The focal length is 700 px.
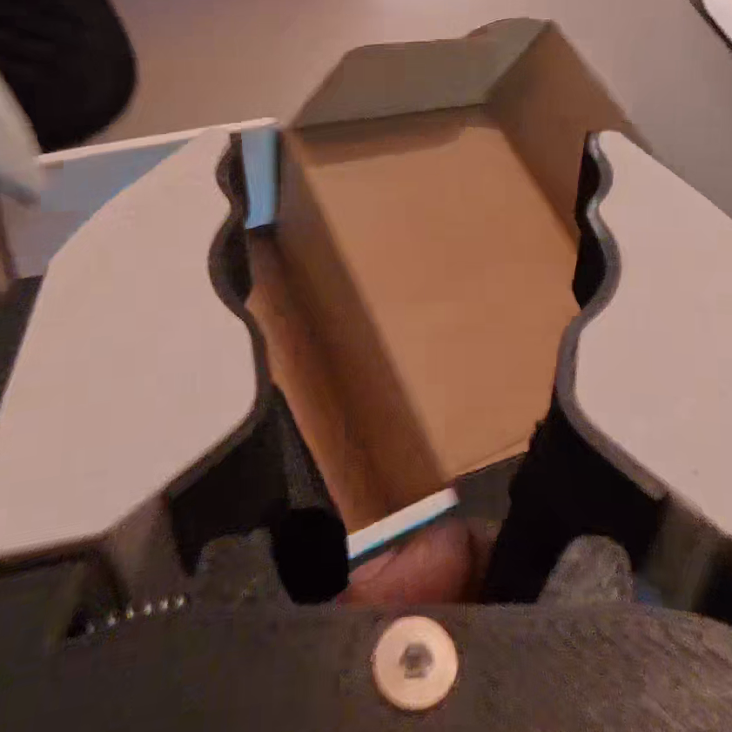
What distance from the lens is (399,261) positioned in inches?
10.15

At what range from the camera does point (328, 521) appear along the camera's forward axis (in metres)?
0.25

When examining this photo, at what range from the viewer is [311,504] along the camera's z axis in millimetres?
255

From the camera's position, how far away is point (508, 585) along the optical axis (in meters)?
0.27

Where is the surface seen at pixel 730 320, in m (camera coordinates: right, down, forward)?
(0.044, -0.006, 0.083)

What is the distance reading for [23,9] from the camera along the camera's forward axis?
1.004ft

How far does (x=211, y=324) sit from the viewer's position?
0.282 ft

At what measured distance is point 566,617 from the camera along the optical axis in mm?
59

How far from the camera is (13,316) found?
89mm

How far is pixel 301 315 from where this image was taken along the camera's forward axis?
11.83 inches

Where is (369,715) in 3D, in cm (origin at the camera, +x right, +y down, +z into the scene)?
(0.1, 2.2, 5.5)

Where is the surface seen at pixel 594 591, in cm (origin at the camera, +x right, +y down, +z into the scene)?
(1.9, 1.7, 6.3)
